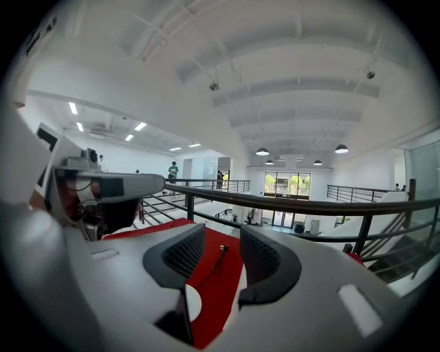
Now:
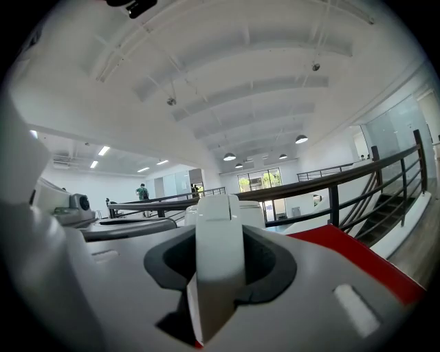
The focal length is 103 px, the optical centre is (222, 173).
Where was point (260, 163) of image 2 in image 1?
[292, 164]
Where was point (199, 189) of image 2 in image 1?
[224, 177]
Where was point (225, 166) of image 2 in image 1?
[255, 159]
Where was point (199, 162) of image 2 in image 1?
[230, 151]
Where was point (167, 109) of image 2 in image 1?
[207, 94]
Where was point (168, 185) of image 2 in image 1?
[196, 167]
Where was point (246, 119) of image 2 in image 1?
[287, 116]
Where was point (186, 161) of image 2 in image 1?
[218, 148]
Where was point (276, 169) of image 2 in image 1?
[307, 174]
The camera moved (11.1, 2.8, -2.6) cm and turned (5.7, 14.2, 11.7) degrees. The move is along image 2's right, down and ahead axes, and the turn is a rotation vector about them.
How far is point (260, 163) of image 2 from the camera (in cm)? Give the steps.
Match in image 1: (292, 164)
Lens distortion: too large to triangulate
Estimated depth ≈ 594.8 cm
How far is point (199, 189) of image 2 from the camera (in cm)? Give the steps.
Match in image 1: (224, 177)
Lens distortion: small
With the camera's turn undone = (224, 177) rotated by (-5.7, -14.2, -11.7) degrees = (200, 190)
Disparity in x = 200 − 199 = 1 px, too small to triangulate
Estimated depth ≈ 576.6 cm
